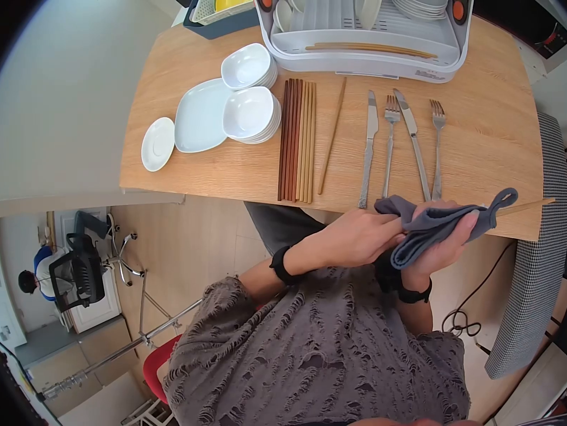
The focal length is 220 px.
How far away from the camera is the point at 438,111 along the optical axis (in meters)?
0.295

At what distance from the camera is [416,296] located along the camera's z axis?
0.911 ft

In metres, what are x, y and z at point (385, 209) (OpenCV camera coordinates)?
(0.148, -0.005, 0.292)

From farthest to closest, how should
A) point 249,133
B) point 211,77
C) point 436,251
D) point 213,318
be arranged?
point 211,77 → point 249,133 → point 213,318 → point 436,251

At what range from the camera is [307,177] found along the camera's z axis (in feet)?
1.275

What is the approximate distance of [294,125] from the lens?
394 millimetres

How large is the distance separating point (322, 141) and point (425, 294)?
32.0 cm

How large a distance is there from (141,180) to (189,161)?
0.710 ft

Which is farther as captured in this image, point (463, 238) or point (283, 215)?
point (283, 215)

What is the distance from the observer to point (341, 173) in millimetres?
372

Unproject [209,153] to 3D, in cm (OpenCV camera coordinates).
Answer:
(-16.7, -13.2, 45.6)

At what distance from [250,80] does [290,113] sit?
10.3 centimetres

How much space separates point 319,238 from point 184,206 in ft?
4.574

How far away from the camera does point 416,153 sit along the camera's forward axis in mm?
326

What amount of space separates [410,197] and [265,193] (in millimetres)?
266

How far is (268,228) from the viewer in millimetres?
671

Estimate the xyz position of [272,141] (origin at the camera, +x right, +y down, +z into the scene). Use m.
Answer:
(-0.023, -0.139, 0.407)

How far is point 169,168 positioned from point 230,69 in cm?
28.9

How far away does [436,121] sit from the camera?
0.297 m

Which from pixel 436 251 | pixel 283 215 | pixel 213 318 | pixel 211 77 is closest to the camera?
pixel 436 251

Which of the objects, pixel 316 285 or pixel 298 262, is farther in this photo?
pixel 316 285

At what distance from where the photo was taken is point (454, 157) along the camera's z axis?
0.995 feet

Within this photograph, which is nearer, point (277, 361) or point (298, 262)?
point (277, 361)
